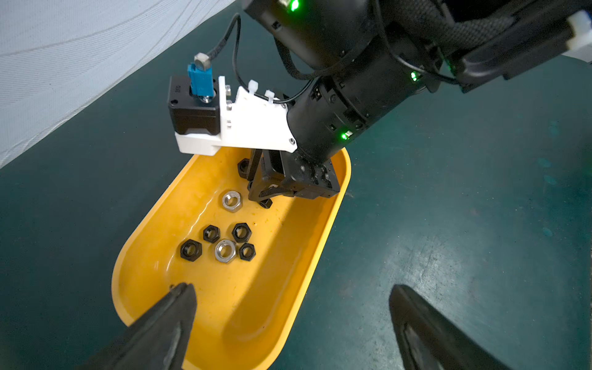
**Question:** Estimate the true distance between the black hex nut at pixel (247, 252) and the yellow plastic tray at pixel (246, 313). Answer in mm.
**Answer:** About 59mm.

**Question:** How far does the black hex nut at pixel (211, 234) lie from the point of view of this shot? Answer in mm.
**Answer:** Estimated at 255mm.

